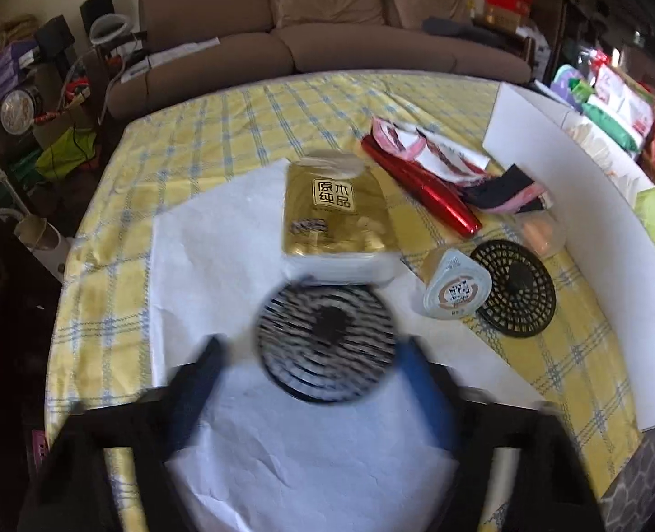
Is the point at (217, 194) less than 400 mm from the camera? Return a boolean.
True
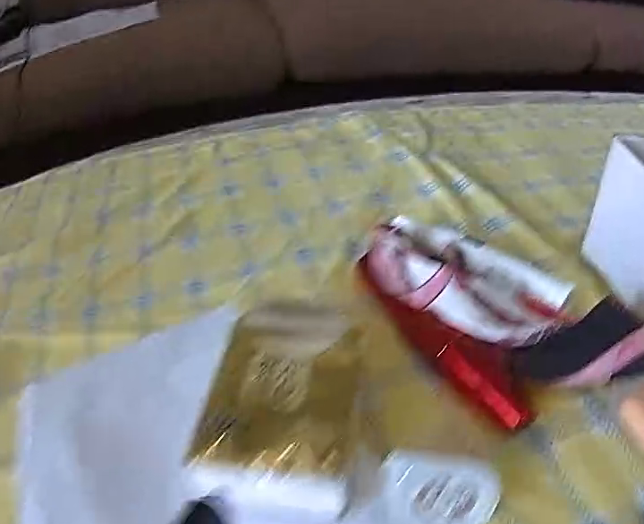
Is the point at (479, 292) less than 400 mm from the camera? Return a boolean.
True
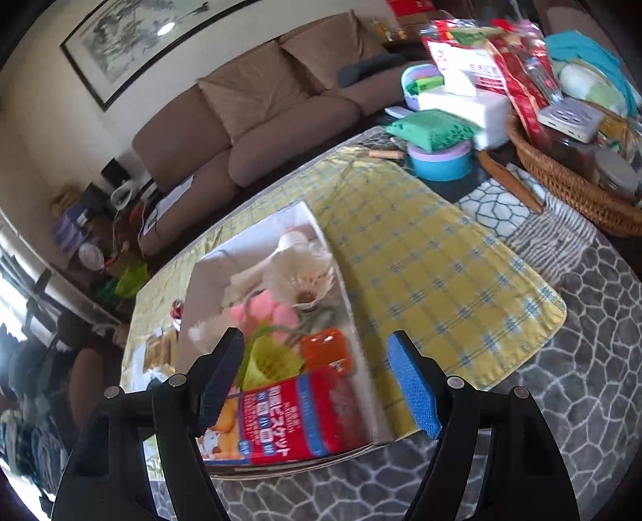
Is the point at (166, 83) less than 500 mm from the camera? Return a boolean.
False
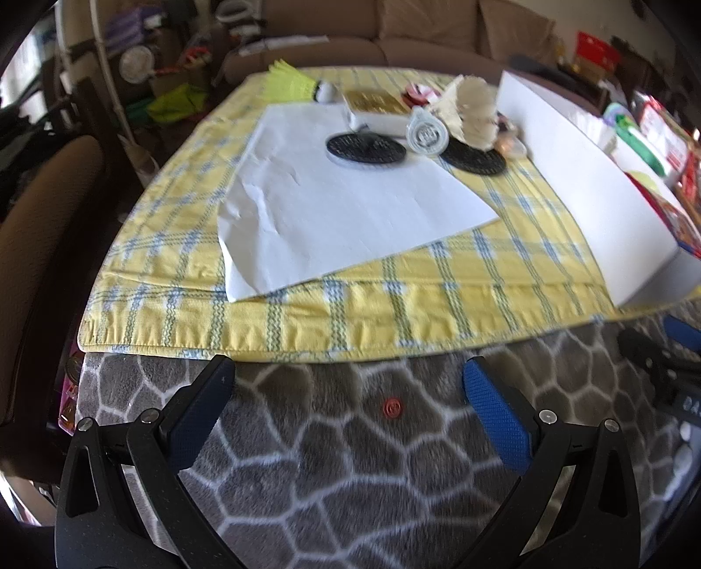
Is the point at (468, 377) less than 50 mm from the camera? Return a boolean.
False
